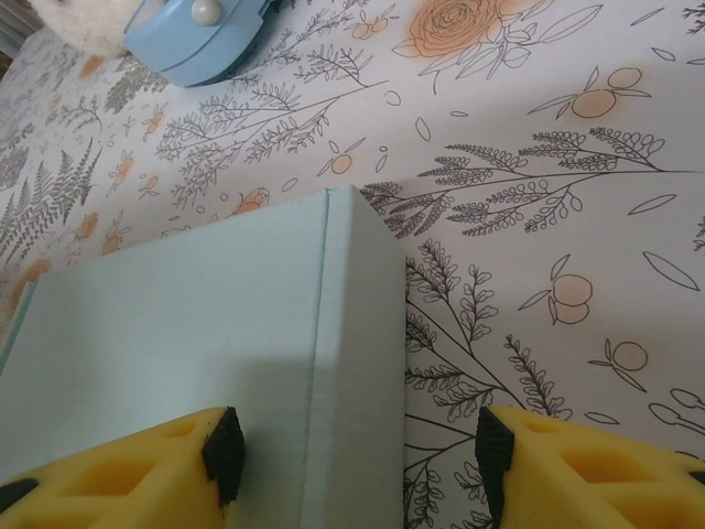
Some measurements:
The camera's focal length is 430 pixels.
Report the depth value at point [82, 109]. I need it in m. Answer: Roughly 0.358 metres.
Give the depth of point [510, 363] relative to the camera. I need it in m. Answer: Roughly 0.112 metres.
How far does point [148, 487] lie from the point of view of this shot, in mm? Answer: Roughly 61 millimetres.
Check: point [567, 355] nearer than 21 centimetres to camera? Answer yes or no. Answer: Yes.
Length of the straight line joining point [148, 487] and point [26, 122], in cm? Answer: Roughly 50.0 centimetres.
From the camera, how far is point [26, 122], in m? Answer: Roughly 0.423 metres.
